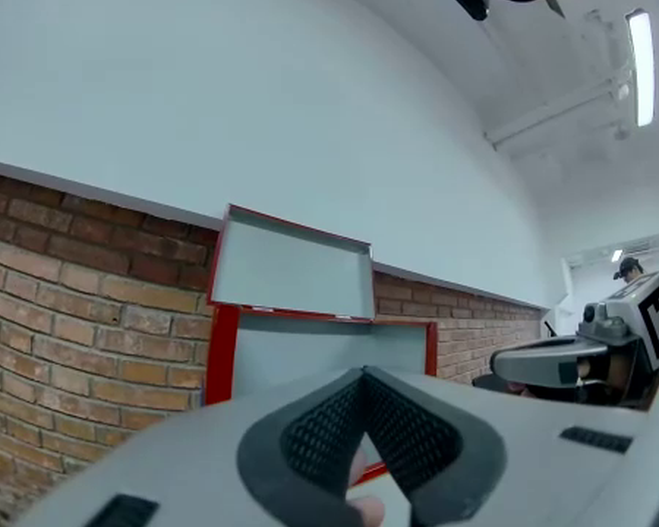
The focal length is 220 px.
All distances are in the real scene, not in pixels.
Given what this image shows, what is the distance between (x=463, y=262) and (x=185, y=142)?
3.437ft

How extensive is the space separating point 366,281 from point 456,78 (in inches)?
75.90

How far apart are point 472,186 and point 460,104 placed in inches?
32.01

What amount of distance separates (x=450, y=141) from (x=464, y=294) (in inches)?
34.03

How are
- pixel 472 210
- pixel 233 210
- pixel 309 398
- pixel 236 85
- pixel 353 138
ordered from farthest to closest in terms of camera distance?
pixel 472 210 > pixel 353 138 > pixel 236 85 > pixel 233 210 > pixel 309 398

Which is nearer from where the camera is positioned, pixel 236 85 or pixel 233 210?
pixel 233 210

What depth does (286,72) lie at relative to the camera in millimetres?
552

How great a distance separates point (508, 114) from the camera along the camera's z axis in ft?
4.60

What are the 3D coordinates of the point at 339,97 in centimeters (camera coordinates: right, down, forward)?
(1.6, -56.2, 64.1)

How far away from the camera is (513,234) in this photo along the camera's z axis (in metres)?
1.33

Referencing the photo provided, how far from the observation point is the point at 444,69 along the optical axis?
122.3cm

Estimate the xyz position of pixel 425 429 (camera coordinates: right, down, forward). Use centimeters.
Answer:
(3.3, 6.2, 6.5)

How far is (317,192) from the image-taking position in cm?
55.0

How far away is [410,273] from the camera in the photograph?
69.4 cm

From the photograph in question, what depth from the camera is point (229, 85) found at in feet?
1.52

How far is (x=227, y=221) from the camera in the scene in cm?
41.1

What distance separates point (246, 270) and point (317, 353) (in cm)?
20.4

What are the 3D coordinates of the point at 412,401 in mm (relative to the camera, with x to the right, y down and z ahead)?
(30, 54, 73)

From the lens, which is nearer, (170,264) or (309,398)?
(309,398)

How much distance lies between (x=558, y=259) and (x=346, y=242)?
3.15 meters

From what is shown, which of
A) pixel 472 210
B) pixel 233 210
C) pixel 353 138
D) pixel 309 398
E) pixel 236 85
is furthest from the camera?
pixel 472 210

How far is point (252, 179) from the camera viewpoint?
473mm
